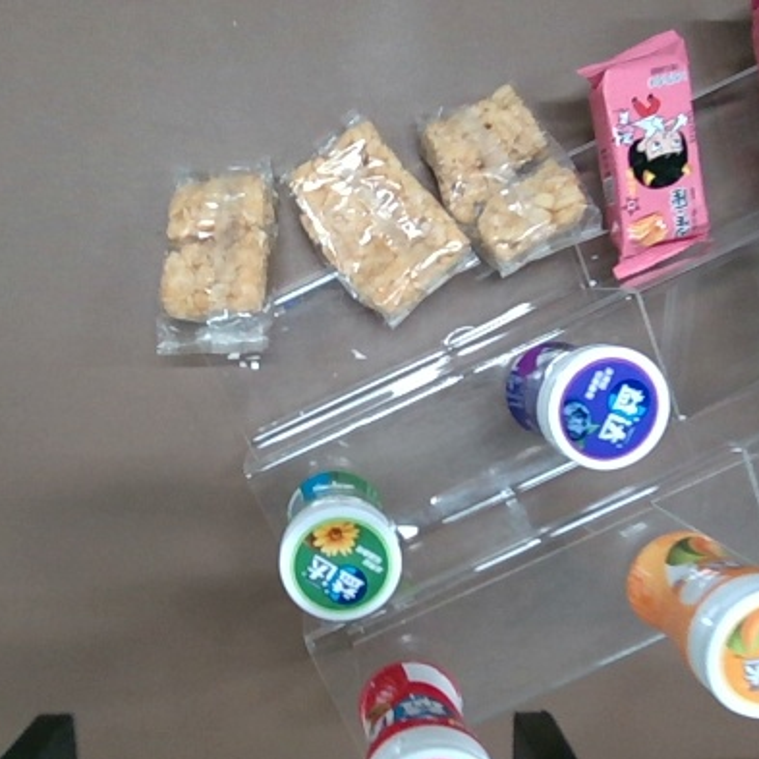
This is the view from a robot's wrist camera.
- gripper too close to the purple bottle seen at (603, 406). which way should it move sideways, left or right?
- left
- Is a 30 centimeters forward movement of the gripper going to overshoot the purple bottle seen at (603, 406) with the fingertips? (Y/N)
- Y
- Tell me: right or left, which way does the orange bottle seen at (758, 642) have to move to be centred across the width of the photo?
- left
